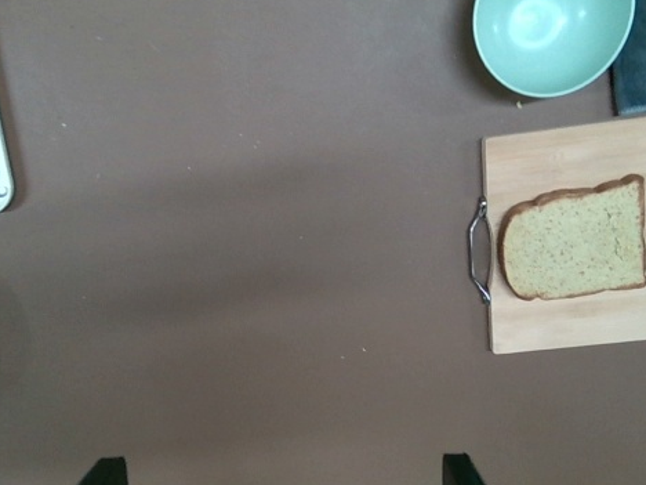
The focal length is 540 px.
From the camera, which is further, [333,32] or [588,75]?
[333,32]

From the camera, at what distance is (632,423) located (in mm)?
610

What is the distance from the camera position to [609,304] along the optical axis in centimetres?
56.9

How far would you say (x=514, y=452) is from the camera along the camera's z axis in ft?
2.059

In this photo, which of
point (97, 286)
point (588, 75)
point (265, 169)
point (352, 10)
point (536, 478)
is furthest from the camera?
point (536, 478)

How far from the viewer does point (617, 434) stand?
0.615 metres

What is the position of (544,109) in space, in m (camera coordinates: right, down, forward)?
(0.218, -0.130, 0.530)

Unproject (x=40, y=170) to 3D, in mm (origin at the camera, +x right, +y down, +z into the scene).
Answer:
(-298, -75, 564)

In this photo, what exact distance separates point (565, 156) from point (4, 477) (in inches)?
30.43

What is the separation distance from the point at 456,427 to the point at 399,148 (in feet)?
1.094

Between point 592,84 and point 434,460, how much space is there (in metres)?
0.451

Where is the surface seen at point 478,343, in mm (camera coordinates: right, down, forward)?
(174, 113, 593)

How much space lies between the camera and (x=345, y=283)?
582mm

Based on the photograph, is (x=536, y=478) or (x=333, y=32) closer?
(x=333, y=32)

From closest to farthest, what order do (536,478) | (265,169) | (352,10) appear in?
(352,10) → (265,169) → (536,478)

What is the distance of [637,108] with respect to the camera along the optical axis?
516 millimetres

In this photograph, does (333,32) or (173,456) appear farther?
(173,456)

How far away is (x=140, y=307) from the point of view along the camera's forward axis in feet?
1.969

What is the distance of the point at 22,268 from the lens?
1.948ft

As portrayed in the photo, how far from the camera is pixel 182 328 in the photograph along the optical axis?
604mm

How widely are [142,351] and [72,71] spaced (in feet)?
1.016

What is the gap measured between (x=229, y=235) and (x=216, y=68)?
0.169 m

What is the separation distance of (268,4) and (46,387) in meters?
0.504
